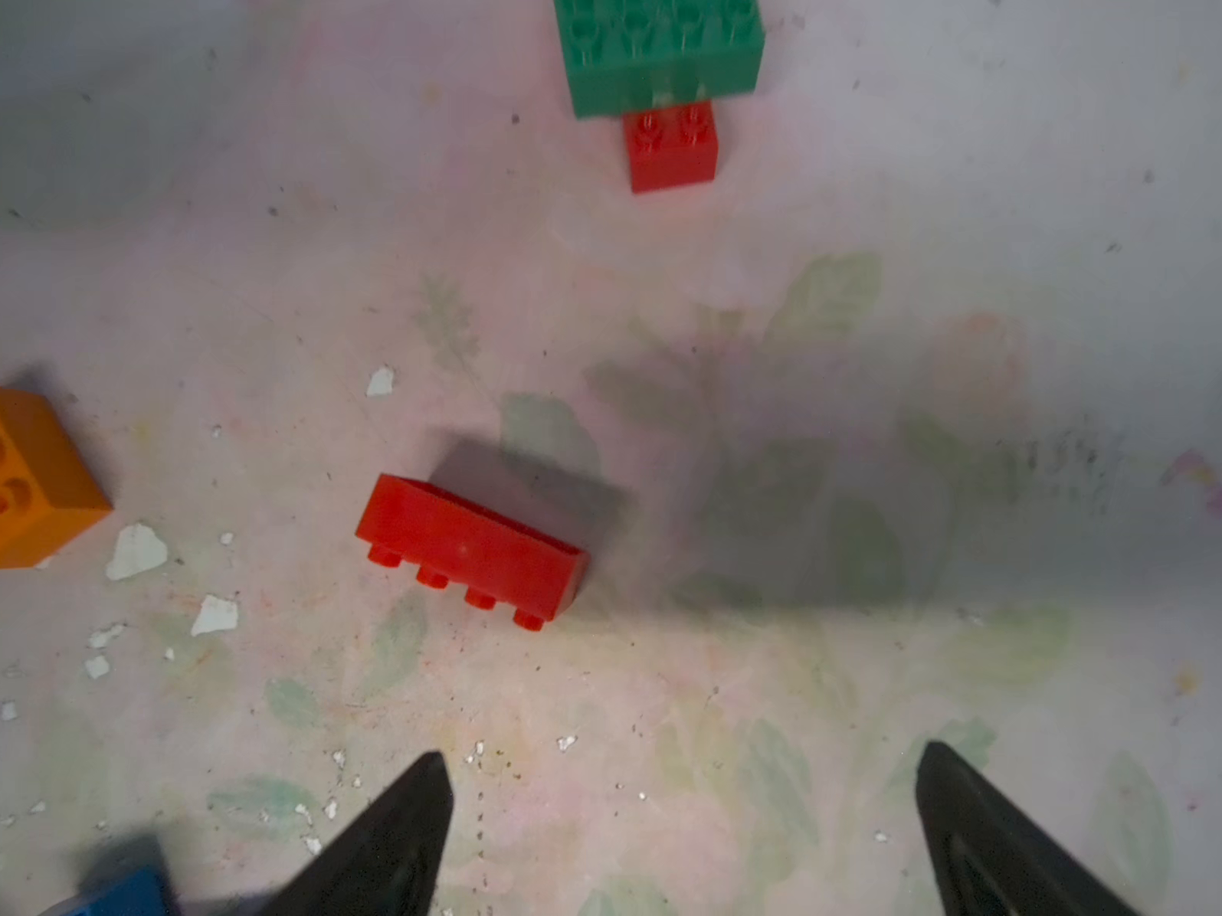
If a person looks straight into the lens, is the green studded plastic brick at (651, 52) on their right side relative to the red lego brick at (421, 525)?
[A] yes
[B] no
B
Starting from the middle of the photo, should the arm slide left or right to touch the red lego brick at (421, 525)?
[A] right
[B] left
B
A scanner reads this picture one horizontal line at a time, beginning with the bottom line. Which of the green studded plastic brick at (651, 52) or the red lego brick at (421, 525) does it reach first?
[A] the green studded plastic brick
[B] the red lego brick
B
